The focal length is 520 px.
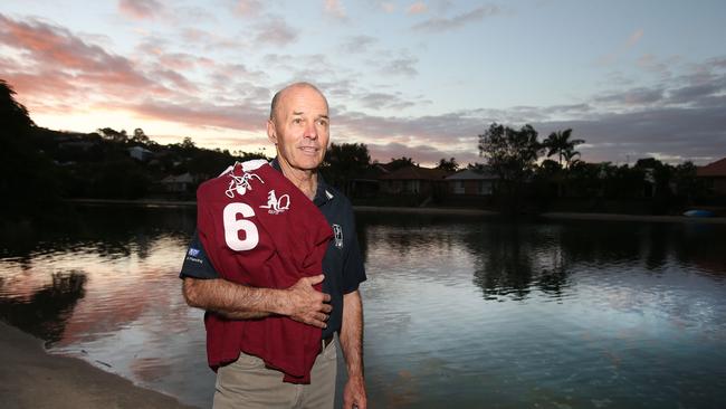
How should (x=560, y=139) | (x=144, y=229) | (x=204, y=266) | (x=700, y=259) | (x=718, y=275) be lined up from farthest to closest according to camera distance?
(x=560, y=139) > (x=144, y=229) > (x=700, y=259) > (x=718, y=275) > (x=204, y=266)

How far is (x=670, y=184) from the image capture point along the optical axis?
62.6m

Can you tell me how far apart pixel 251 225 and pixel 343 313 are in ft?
3.38

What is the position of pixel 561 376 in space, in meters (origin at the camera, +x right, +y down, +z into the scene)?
(3.63, 3.14, 9.48)

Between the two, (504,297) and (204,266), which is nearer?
(204,266)

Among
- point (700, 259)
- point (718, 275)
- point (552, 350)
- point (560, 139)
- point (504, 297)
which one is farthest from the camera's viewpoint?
point (560, 139)

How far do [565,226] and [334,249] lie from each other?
151 feet

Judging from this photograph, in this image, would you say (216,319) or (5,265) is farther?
(5,265)

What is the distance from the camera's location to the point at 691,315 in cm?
1405

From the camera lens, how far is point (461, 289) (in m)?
17.5

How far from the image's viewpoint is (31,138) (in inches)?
695

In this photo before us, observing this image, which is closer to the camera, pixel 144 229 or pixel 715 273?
pixel 715 273

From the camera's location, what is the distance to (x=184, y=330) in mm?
12219

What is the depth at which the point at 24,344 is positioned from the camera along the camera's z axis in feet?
34.0

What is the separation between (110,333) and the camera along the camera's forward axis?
11.8 m

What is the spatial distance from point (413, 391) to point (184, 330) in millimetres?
6161

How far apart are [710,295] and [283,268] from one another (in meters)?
18.5

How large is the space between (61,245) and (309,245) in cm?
3148

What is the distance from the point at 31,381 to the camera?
774 cm

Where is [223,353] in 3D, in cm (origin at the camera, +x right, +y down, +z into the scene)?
(-61, 66, 229)

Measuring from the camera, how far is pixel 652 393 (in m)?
8.80

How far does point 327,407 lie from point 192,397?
253 inches

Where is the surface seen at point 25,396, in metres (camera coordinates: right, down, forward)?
(-4.61, 2.61, 7.06)
